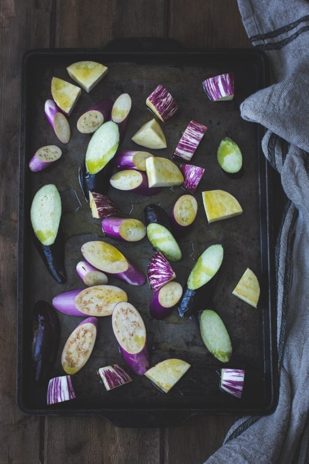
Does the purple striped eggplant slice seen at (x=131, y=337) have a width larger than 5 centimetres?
nope
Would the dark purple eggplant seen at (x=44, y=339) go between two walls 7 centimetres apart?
yep
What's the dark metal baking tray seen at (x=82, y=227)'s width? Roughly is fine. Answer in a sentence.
My estimate is 30 centimetres.
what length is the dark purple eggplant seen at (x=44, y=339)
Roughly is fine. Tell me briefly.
About 9 centimetres, I think.
